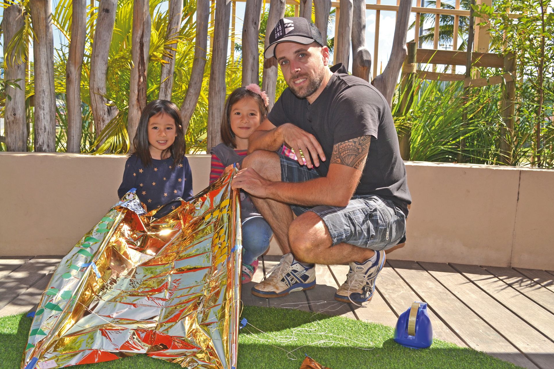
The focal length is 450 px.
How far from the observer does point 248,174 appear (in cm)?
217

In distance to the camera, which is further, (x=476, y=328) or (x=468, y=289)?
(x=468, y=289)

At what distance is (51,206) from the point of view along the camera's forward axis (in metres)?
2.84

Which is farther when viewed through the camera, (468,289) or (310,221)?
(468,289)

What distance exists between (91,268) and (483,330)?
5.63 ft

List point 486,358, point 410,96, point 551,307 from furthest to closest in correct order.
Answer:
point 410,96
point 551,307
point 486,358

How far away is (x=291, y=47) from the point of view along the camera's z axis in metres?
2.18

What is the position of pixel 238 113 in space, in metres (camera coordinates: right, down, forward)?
(-0.23, -0.42, 2.64)

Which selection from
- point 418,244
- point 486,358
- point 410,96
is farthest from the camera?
point 410,96

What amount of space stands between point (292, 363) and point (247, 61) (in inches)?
85.4

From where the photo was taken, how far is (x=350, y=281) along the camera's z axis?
2.32 m

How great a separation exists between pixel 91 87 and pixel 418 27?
11.7 feet

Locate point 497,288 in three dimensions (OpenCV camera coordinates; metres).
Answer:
(1.26, 0.59, 2.59)

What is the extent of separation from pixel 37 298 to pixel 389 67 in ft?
8.62

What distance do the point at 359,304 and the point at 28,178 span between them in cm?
211

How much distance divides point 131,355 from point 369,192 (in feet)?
4.15

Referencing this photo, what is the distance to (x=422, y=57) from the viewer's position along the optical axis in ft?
12.1

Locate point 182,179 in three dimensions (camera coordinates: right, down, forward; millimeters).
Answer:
(-550, -29, 2639)

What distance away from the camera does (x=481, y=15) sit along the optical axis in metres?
3.74

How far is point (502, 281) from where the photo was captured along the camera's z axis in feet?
8.91

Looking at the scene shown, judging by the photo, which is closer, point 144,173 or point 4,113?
point 144,173

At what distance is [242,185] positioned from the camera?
6.90ft

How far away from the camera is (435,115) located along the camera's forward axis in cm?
370
